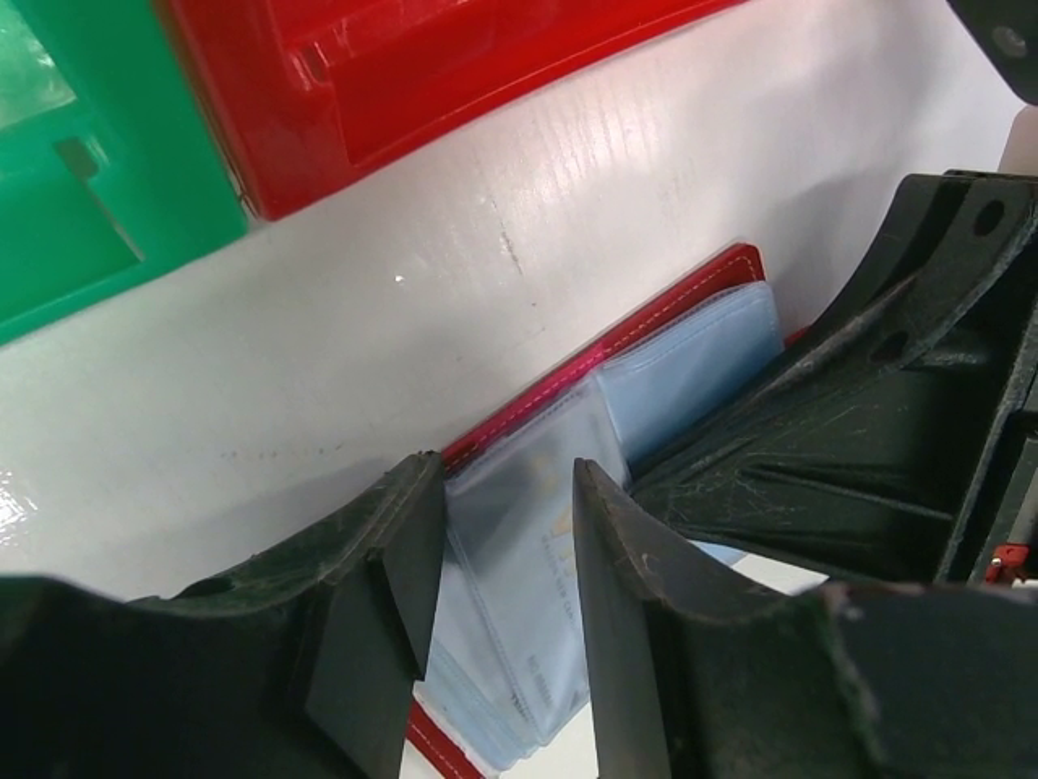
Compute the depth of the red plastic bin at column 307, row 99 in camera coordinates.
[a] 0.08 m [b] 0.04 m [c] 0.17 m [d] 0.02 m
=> a
